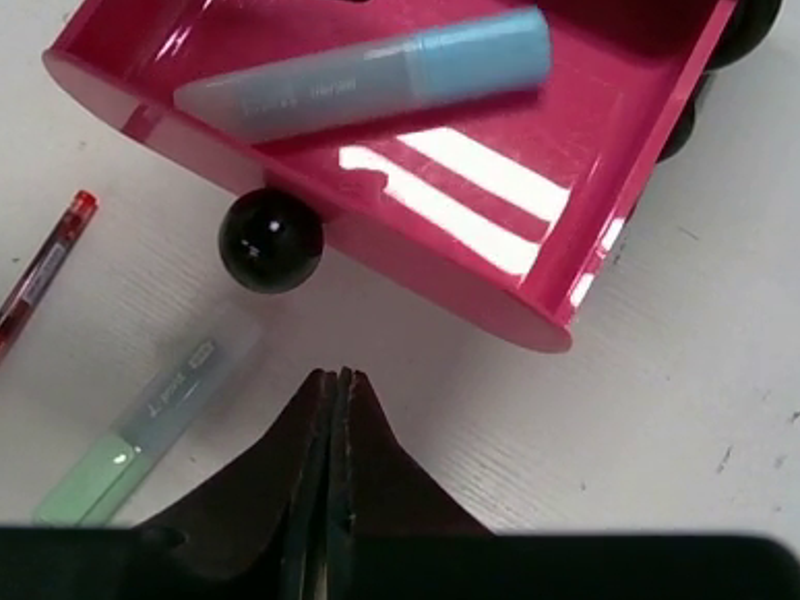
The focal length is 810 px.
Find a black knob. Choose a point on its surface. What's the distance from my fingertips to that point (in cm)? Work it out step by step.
Where the fingertips would meet: pixel (338, 392), depth ≈ 14.9 cm
Black knob: pixel (273, 238), depth ≈ 23.0 cm
Forward = object depth − fingertip depth = 23.0 − 14.9 = 8.1 cm
Right of the fingertips ≈ -2.2 cm
Down from the fingertips ≈ -3.4 cm
Straight-line distance = √(forward² + right² + down²) = √(8.1² + (-2.2)² + (-3.4)²) = 9.1 cm
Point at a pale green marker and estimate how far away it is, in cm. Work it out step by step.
Position in the image: (116, 464)
Edge pixels: (130, 408), (172, 445)
Size in the image = √((172 − 130)² + (445 − 408)²) = 56 px
True size ≈ 2.3 cm
Distance = focal length × true size / size in the image = 810 × 2.3 / 56 = 33.3 cm
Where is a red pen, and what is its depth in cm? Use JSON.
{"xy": [11, 319], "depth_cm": 34.6}
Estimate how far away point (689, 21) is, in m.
0.257
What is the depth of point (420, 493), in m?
0.090
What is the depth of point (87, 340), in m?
0.350
